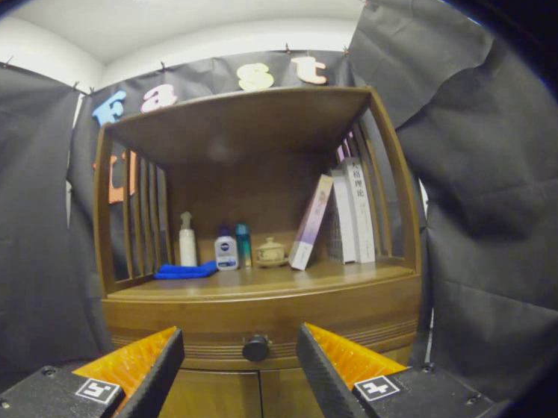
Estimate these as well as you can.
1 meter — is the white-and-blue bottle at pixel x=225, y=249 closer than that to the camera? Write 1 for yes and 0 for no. 1
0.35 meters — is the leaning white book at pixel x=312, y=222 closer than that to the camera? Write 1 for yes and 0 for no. 0
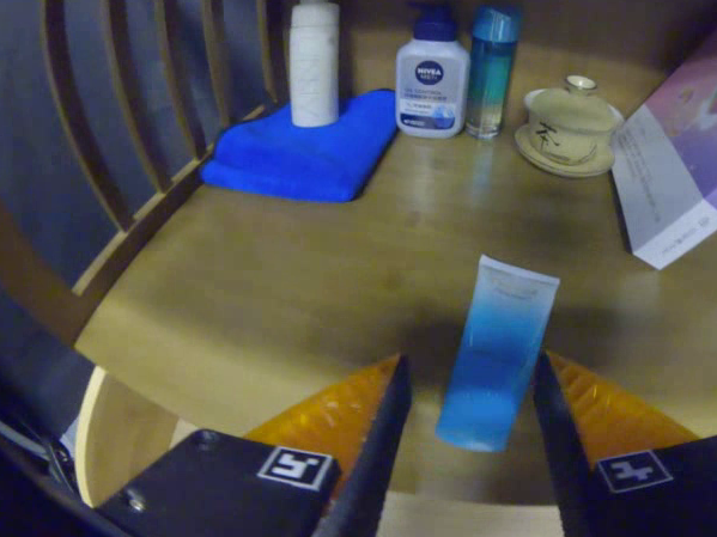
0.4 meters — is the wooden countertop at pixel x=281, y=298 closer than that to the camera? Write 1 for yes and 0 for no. 1
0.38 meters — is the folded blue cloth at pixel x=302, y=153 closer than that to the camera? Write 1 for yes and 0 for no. 1
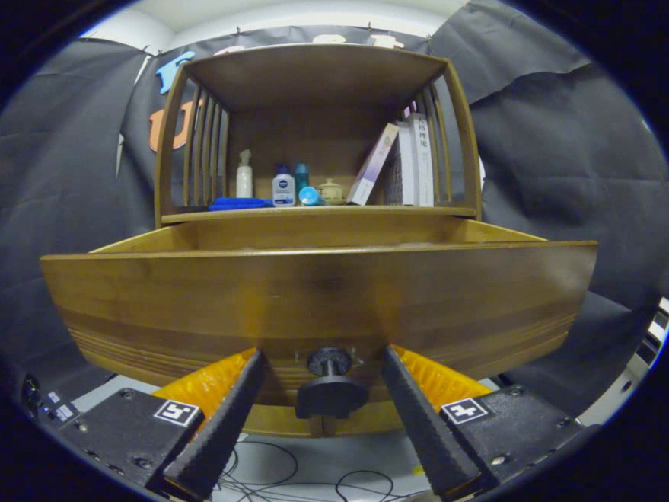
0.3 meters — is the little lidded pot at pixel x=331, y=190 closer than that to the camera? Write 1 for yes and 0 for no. 0
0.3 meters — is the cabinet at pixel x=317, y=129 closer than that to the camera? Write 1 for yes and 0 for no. 0
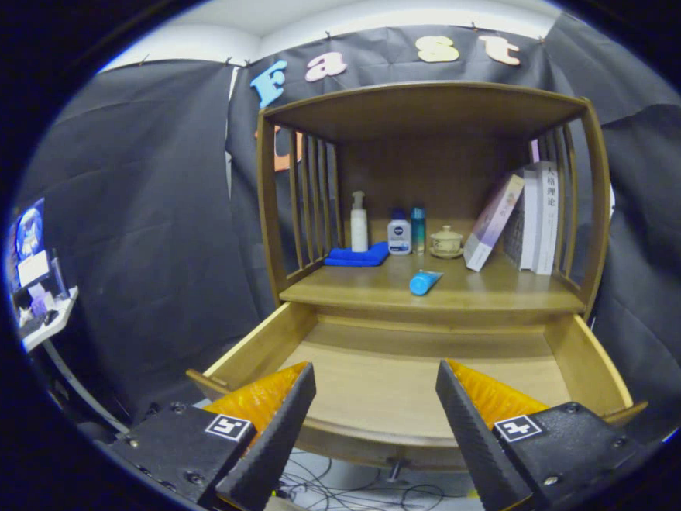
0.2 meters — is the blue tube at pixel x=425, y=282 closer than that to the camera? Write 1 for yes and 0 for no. 0
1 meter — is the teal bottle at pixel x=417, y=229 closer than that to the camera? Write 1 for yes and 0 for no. 1
